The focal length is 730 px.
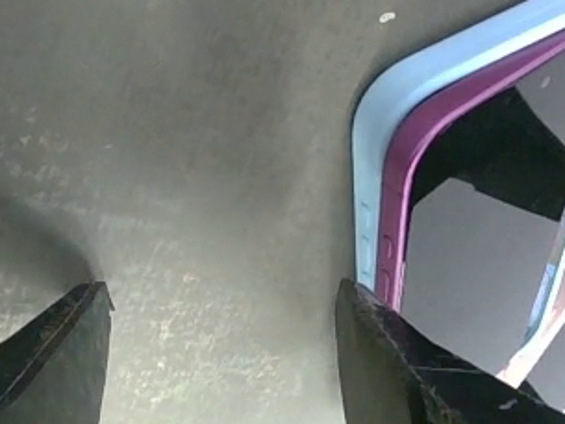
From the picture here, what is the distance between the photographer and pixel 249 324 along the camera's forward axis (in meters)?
0.190

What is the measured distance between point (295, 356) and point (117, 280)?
0.077m

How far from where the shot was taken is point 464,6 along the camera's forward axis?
0.524 feet

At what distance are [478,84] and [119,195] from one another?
77 millimetres

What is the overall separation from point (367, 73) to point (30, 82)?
0.073m

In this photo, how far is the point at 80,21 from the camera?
4.38 inches

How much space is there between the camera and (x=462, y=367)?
10.1 centimetres

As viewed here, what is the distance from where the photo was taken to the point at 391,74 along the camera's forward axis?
0.507ft

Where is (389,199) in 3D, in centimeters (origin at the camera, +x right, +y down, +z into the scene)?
(2.3, -0.3, 15.8)

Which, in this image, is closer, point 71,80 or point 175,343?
point 71,80

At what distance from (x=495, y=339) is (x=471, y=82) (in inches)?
4.91

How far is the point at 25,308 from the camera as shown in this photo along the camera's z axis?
0.465 feet

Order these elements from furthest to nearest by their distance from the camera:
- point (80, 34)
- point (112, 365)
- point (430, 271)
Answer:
point (430, 271) → point (112, 365) → point (80, 34)

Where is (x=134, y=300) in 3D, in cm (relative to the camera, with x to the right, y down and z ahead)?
(-3.3, 2.0, 15.9)

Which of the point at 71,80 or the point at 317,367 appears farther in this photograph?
the point at 317,367

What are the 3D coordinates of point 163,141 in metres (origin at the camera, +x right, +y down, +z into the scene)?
(-0.023, -0.013, 0.136)

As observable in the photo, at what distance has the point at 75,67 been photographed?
4.55 inches

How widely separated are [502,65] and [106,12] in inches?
3.41

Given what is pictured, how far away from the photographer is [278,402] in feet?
0.739

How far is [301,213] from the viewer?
173 mm

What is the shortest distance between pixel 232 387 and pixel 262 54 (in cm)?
10.5

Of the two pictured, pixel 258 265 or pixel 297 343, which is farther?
pixel 297 343

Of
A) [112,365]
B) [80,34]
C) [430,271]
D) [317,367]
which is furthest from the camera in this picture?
[317,367]
